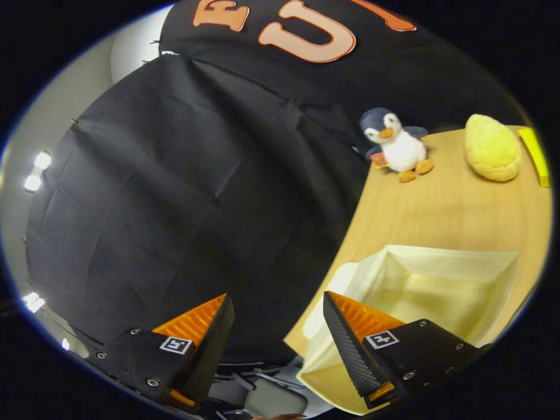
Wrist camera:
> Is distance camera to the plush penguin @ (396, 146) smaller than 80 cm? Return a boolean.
true
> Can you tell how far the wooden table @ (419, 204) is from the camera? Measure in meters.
Roughly 0.380 m.
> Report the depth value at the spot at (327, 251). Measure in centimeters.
Roughly 97.4 cm.
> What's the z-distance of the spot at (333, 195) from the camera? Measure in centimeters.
It's roughly 94.9 cm from the lens.
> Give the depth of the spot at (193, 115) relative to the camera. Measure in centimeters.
70.0 cm.
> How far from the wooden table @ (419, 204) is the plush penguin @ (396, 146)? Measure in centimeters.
17.7 cm or so.
